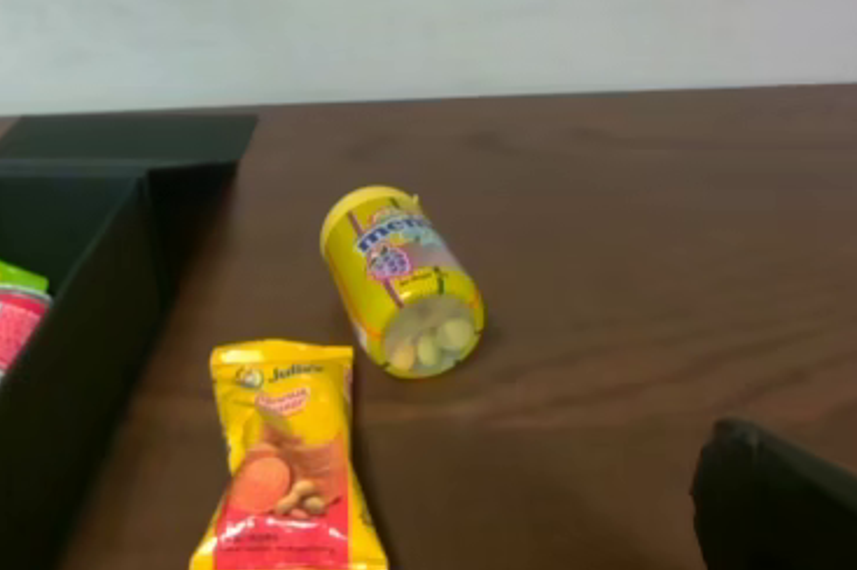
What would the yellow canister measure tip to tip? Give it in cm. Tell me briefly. Somewhere around 9.5 cm.
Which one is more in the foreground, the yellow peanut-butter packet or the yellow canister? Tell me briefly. The closer one is the yellow peanut-butter packet.
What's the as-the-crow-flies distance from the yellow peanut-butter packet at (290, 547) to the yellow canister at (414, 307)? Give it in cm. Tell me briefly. I'd say 10.7 cm.
